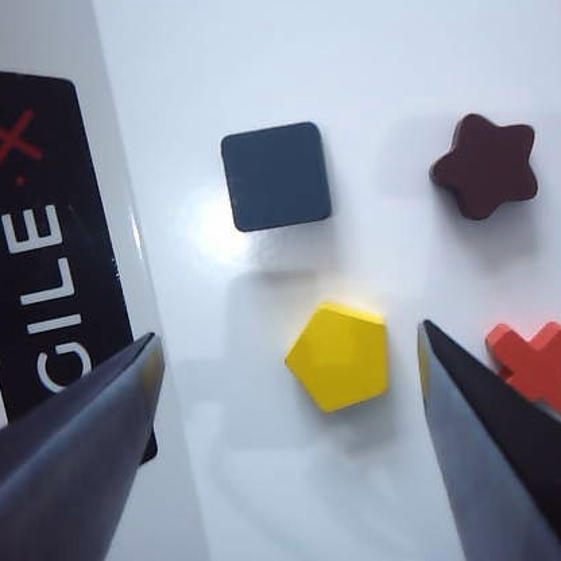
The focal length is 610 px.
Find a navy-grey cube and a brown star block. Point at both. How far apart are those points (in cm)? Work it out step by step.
Navy-grey cube: at (277, 163), depth ~ 19.5 cm
Brown star block: at (486, 170), depth ~ 19.1 cm
Gap in the image plane ~ 6.6 cm
Depth gap = 19.5 - 19.1 = 0.4 cm
Distance = sqrt(gap in the image plane**2 + depth gap**2) = sqrt(6.6**2 + 0.4**2) = 6.6 cm
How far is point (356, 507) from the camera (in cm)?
20.7
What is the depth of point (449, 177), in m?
0.19
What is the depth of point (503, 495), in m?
0.09
